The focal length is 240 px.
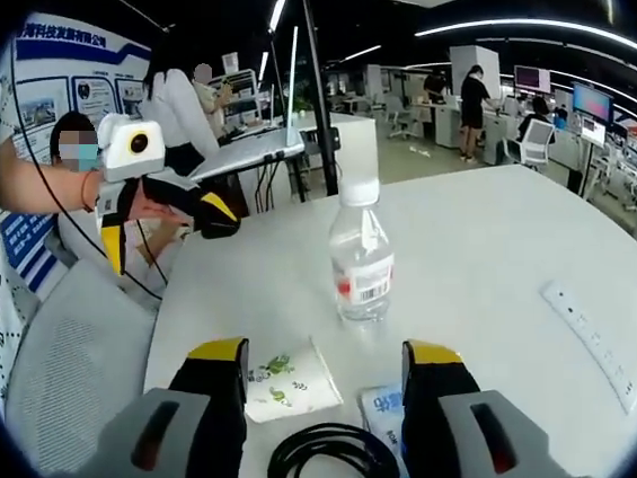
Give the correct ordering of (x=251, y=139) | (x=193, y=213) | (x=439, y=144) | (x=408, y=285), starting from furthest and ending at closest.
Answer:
1. (x=439, y=144)
2. (x=251, y=139)
3. (x=408, y=285)
4. (x=193, y=213)

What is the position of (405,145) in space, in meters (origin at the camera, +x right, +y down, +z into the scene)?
(1.507, -1.622, 3.739)

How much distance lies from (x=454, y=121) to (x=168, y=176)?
13.749 ft

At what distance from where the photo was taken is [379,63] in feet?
13.447

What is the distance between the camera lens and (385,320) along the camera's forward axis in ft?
0.880

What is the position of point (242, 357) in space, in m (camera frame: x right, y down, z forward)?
(-0.033, 0.051, 0.090)

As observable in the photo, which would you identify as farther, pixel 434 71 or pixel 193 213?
pixel 434 71

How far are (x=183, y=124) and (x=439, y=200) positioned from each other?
101.3 centimetres

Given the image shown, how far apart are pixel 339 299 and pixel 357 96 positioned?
538.4cm

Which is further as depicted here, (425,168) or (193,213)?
(425,168)

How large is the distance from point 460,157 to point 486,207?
10.790 ft

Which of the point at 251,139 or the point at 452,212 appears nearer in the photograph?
the point at 452,212

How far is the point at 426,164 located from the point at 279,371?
129.60 inches

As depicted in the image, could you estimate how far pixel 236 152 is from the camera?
1.775 feet

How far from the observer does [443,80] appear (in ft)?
12.260

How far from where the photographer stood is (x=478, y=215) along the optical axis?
421 millimetres

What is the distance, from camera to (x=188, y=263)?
42.4 centimetres

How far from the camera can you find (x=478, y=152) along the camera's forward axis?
2.933 meters

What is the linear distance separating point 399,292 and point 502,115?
3.595 m

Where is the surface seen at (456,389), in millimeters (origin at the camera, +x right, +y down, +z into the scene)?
(47, 52, 60)

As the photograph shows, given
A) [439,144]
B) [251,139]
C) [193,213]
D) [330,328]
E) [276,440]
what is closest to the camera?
[276,440]

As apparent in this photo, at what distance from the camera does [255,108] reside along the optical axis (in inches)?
154.40

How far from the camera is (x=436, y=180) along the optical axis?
587mm
